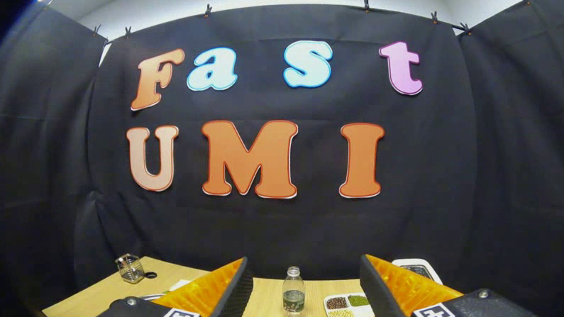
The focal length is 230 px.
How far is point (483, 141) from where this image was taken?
28.06 inches

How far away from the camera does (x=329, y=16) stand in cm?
86.0

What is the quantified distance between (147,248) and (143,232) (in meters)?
0.088

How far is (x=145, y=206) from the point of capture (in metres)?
0.839

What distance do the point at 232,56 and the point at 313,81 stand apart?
1.200 feet

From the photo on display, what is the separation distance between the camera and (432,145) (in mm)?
790

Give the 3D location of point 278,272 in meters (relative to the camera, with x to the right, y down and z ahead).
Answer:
(-0.024, 0.528, 0.824)

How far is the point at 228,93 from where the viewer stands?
841 mm

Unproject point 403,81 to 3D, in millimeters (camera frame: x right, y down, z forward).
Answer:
(507, -378, 817)

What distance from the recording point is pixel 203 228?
2.713 feet

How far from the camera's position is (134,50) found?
891 millimetres

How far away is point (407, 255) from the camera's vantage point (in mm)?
771

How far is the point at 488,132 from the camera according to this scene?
0.684 meters

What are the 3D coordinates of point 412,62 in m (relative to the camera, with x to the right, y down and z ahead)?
(0.578, -0.503, 0.820)

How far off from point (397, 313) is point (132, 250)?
1206 mm

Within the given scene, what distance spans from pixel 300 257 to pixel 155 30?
1.458m

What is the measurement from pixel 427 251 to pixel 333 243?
42.7cm

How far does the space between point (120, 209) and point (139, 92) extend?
0.614 metres
